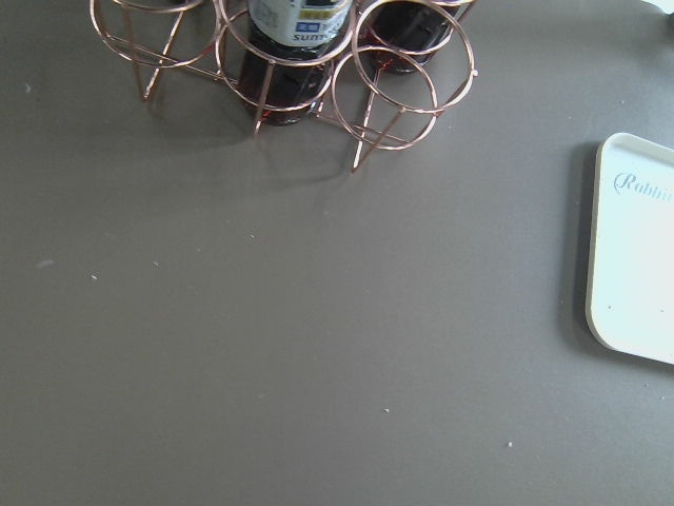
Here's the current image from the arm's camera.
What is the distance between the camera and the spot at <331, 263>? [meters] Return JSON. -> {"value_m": 0.400}
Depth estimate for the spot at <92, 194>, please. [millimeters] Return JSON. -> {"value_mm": 362}
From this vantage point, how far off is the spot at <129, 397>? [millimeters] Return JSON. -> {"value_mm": 342}
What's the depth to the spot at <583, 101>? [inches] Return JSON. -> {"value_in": 19.9}
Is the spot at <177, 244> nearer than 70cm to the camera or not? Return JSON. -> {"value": true}
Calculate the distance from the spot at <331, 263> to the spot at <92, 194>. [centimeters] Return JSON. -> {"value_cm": 18.7}
